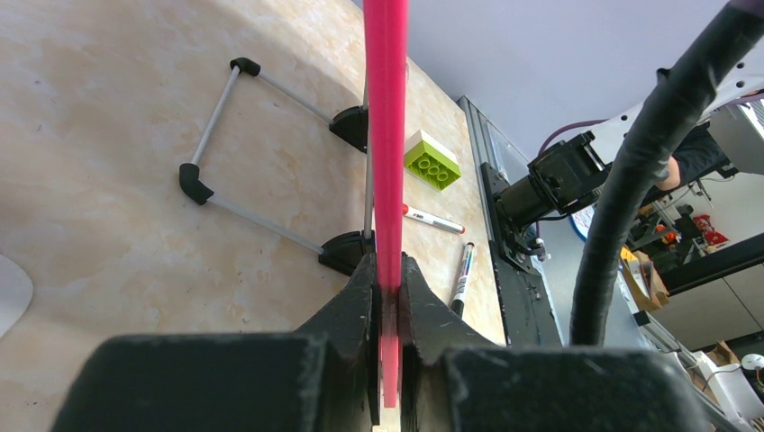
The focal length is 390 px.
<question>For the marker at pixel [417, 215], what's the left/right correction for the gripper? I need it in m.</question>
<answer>Right: 0.029 m</answer>
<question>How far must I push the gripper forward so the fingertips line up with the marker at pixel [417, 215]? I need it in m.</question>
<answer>0.171 m</answer>
